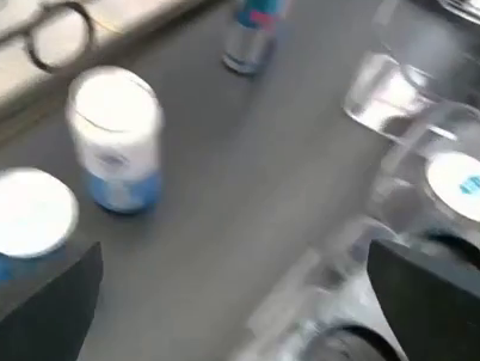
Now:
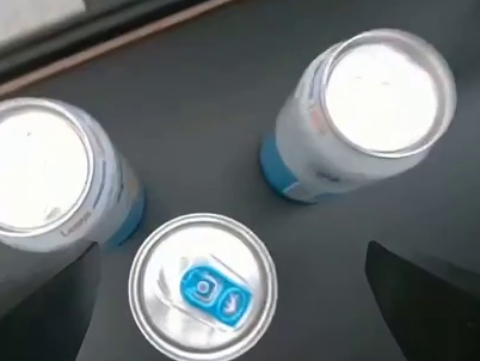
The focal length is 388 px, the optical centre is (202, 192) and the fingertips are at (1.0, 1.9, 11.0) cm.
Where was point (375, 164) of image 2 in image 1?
[135, 132]
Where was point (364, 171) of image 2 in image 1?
[131, 140]
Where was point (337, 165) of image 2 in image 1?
[112, 146]
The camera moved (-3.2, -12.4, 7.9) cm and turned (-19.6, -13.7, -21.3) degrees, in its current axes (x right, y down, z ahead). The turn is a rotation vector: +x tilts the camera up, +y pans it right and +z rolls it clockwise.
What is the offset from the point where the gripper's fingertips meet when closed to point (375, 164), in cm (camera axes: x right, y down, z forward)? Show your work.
In image 1: (135, 132)
Lens distortion: small
With the camera's turn undone = (135, 132) rotated by (19.6, 13.7, 21.3) degrees = (281, -20)
Parallax in y = -20 - 164 = -184 px
Pixels from centre = -20 - 192 = -212 px
Depth = (focal length · move down - pixels from centre · move ahead) / parallax = (388 · (-12.4) - (-212) · 7.9) / (-184) = (-4811.2 - (-1674.8)) / (-184) = -3136.4 / (-184) = 17.0 cm
Right of the camera = (x - centre x) · depth / focal length = (375 - 202) · 17.0 / 388 = 7.6 cm
Down from the camera = (y - centre y) · depth / focal length = (164 - 192) · 17.0 / 388 = -1.2 cm
Offset = (right, down, depth) - fingertips = (7.6, -1.2, 17.0) - (1.0, 1.9, 11.0) = (6.6, -3.1, 6.0) cm
Between the fingers? no
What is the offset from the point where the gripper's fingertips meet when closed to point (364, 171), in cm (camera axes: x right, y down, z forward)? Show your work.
In image 1: (131, 140)
Lens distortion: small
With the camera's turn undone = (131, 140) rotated by (19.6, 13.7, 21.3) degrees = (274, -12)
Parallax in y = -12 - 171 = -183 px
Pixels from centre = -12 - 192 = -204 px
Depth = (focal length · move down - pixels from centre · move ahead) / parallax = (388 · (-12.4) - (-204) · 7.9) / (-183) = (-4811.2 - (-1611.6)) / (-183) = -3199.6 / (-183) = 17.5 cm
Right of the camera = (x - centre x) · depth / focal length = (364 - 202) · 17.5 / 388 = 7.3 cm
Down from the camera = (y - centre y) · depth / focal length = (171 - 192) · 17.5 / 388 = -0.9 cm
Offset = (right, down, depth) - fingertips = (7.3, -0.9, 17.5) - (1.0, 1.9, 11.0) = (6.3, -2.8, 6.5) cm
Between the fingers? no
